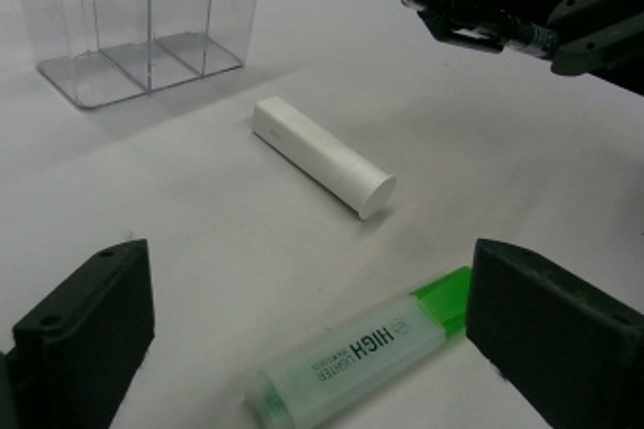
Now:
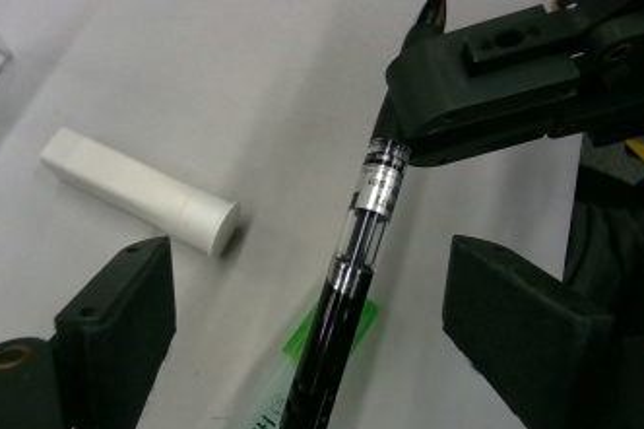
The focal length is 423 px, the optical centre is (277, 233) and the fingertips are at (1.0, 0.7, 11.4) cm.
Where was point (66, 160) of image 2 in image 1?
[274, 112]
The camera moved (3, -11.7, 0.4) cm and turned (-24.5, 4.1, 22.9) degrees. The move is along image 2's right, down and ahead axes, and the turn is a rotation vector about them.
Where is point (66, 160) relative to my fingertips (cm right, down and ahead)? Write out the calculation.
Match in image 1: (274, 112)
Lens distortion: small
With the camera's turn undone = (274, 112) rotated by (24.5, -4.1, -22.9) degrees = (137, -102)
Disparity in y = -102 - 160 = -262 px
Pixels from centre = -102 - 233 = -335 px
Depth = (focal length * move down - pixels from centre * move ahead) / disparity = (423 * (-11.7) - (-335) * 0.4) / (-262) = (-4949.1 - (-134)) / (-262) = -4815.1 / (-262) = 18.4 cm
Right of the camera = (x - centre x) * depth / focal length = (66 - 277) * 18.4 / 423 = -9.2 cm
Down from the camera = (y - centre y) * depth / focal length = (160 - 233) * 18.4 / 423 = -3.2 cm
From the fingertips = (right, down, depth) - fingertips = (-9.2, -3.2, 18.4) - (1.0, 0.7, 11.4) = (-10.2, -3.9, 7.0) cm
Between the fingers? no
